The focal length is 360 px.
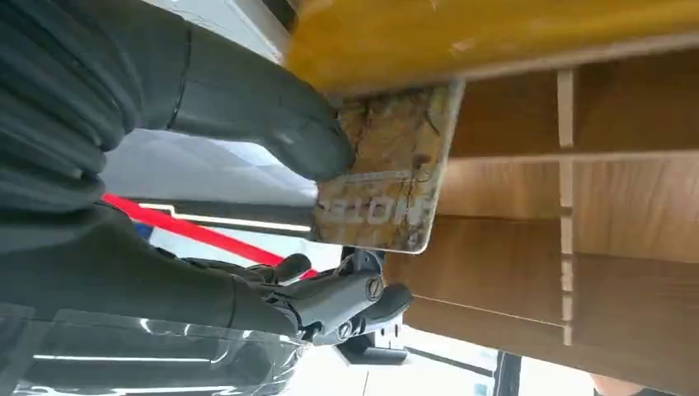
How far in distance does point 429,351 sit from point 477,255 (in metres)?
3.728

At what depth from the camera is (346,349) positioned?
111.5 centimetres

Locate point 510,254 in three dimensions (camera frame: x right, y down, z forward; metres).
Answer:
(0.100, 0.033, 0.221)

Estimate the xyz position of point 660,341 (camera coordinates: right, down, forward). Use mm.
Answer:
(162, 74, 184)

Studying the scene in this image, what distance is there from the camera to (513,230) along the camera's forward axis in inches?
8.89

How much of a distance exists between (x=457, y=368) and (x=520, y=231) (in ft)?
11.992

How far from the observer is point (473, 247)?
234mm

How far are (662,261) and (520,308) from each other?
0.082m

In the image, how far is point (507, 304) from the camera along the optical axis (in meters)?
0.209

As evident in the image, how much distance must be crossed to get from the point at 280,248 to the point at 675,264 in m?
3.845

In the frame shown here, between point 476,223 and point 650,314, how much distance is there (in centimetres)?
10.2

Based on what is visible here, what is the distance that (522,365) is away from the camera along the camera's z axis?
10.050 feet

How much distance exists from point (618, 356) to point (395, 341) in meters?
1.222

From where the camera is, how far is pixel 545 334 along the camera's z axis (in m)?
0.210

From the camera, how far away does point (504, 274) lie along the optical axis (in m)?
0.217

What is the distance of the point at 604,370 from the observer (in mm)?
190

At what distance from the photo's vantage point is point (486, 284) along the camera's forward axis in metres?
0.220

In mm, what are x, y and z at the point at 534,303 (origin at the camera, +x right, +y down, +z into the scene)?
(105, 59, 202)
